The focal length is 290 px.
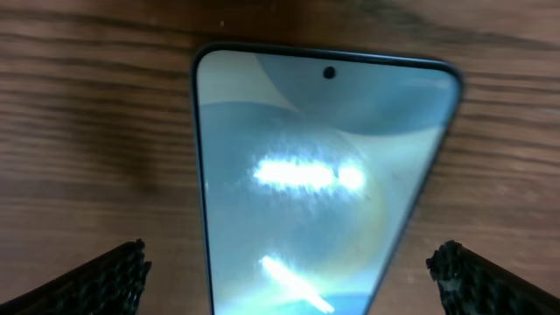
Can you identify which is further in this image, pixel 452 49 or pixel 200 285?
pixel 200 285

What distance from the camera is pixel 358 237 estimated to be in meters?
0.124

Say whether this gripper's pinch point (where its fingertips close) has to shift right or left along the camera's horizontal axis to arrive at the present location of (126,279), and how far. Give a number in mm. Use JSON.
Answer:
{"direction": "left", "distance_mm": 41}

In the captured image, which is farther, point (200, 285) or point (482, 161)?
point (200, 285)

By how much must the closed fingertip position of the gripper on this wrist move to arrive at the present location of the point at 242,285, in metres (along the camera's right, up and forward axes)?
(-0.018, -0.031, 0.048)

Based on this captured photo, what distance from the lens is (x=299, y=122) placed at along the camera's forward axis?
0.318 feet

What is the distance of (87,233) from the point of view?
12.7cm

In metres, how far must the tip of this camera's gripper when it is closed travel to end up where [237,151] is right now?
0.040

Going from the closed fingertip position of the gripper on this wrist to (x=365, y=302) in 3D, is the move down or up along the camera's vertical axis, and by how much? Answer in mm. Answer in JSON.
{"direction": "down", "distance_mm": 42}

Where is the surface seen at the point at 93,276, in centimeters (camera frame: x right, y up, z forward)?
(-4.4, -2.8, 6.6)

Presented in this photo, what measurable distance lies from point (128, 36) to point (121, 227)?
0.082 metres

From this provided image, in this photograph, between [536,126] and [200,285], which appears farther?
[200,285]

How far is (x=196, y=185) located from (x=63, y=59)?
5.9 cm

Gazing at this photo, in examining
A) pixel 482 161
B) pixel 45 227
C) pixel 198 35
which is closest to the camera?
pixel 198 35

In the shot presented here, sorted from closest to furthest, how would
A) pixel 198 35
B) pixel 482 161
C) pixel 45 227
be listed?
pixel 198 35, pixel 482 161, pixel 45 227

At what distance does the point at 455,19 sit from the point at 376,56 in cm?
2.3

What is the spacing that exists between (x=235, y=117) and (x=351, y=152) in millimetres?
43

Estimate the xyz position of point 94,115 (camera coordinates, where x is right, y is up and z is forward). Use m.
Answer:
(-0.065, 0.015, 0.098)

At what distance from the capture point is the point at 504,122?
9.7 centimetres

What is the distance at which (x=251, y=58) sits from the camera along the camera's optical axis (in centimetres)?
8.8

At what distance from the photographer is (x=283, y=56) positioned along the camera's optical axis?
8.6cm

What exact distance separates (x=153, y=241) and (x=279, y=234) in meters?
0.058

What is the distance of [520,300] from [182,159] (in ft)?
0.350

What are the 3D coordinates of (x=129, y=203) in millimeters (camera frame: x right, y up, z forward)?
(-63, -19, 118)

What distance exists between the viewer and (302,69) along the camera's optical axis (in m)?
0.088

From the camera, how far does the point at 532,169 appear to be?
0.106 m

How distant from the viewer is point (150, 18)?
0.082 meters
